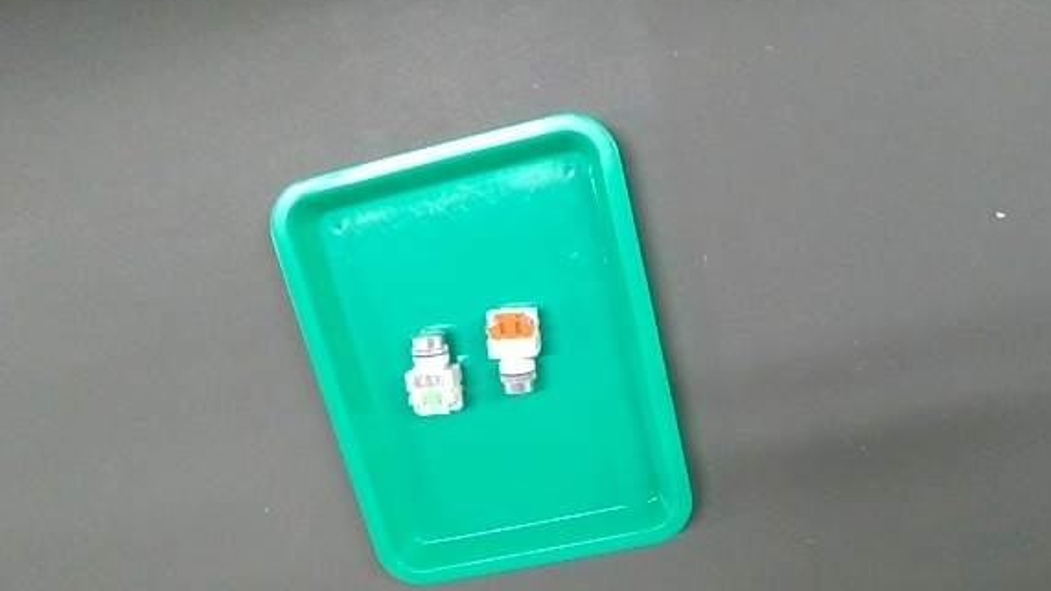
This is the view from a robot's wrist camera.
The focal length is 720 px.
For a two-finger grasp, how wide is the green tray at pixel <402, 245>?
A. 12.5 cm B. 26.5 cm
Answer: B. 26.5 cm
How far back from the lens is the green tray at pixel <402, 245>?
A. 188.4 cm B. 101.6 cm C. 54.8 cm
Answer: C. 54.8 cm
